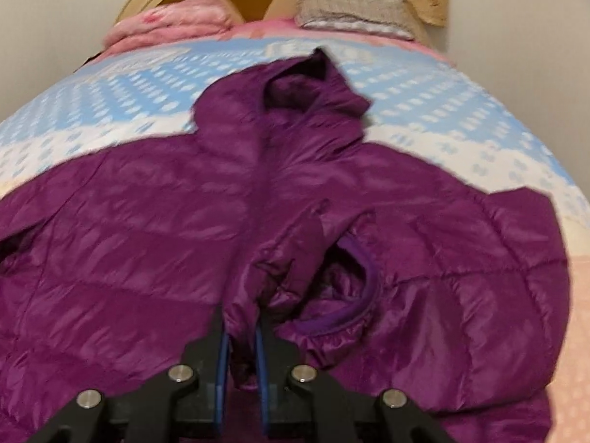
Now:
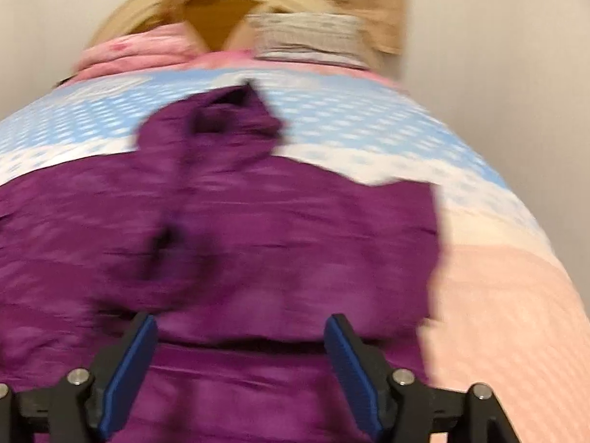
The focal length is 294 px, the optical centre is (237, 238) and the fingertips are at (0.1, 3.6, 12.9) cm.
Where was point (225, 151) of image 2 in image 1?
[309, 134]
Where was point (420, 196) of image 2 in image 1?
[543, 211]
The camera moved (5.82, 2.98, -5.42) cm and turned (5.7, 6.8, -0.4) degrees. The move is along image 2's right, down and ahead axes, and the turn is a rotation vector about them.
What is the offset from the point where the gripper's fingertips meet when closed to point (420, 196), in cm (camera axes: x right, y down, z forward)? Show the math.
Same point in image 1: (543, 211)
Lens distortion: too large to triangulate
Depth ≈ 25.9 cm
Right of the camera ≈ 18.9 cm
Down from the camera ≈ -4.4 cm
Offset = (right, down, depth) - fingertips = (18.9, -4.4, 25.9) - (0.1, 3.6, 12.9) = (18.8, -8.0, 13.0) cm
Would closing now pinch that exact spot? no
